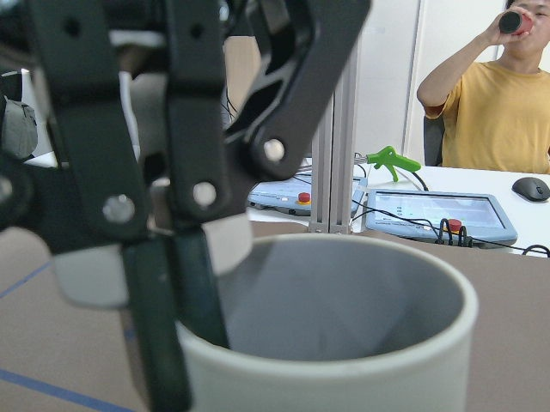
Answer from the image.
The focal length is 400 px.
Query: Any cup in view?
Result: Yes
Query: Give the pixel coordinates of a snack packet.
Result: Not visible
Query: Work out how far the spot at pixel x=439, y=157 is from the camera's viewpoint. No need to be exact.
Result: Around 1590 mm
